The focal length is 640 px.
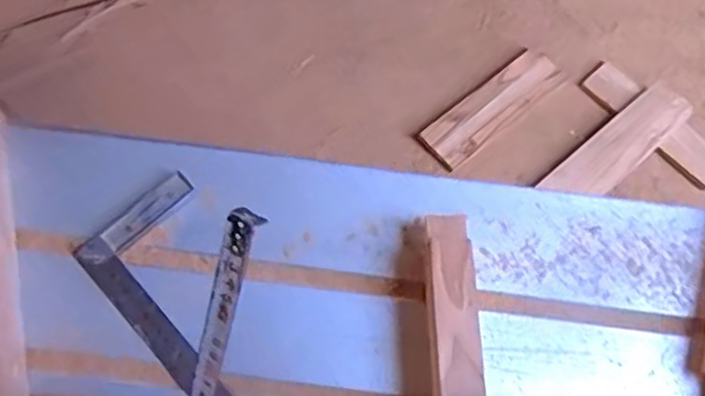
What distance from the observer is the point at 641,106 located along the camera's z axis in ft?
5.287

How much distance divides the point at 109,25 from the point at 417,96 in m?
0.877

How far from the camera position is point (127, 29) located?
1790 mm

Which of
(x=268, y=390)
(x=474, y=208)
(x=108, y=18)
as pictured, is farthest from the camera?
(x=108, y=18)

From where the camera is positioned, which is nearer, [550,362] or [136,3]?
[550,362]

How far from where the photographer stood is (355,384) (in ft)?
1.897

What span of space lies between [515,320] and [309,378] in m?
0.198

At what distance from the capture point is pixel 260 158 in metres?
0.649

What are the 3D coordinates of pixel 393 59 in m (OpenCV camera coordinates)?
(0.109, -0.367, 1.689)

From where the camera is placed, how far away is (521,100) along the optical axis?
1602 millimetres

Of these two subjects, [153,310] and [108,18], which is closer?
[153,310]

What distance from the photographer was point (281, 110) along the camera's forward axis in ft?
5.511

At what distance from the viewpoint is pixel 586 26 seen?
1757mm

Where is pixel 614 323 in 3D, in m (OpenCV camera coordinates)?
(0.249, 0.119, 0.601)

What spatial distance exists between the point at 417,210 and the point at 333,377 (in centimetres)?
17.8

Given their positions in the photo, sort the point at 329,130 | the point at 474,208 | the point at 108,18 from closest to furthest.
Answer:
1. the point at 474,208
2. the point at 329,130
3. the point at 108,18

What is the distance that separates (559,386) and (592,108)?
47.18 inches

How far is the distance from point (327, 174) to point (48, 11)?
1627mm

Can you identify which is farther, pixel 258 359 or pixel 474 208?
pixel 474 208

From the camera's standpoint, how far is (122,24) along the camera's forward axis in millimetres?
1791

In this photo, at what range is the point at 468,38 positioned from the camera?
171.2cm

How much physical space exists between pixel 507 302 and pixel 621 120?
1169mm

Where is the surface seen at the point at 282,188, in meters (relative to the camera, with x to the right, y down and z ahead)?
(-0.068, -0.010, 0.634)
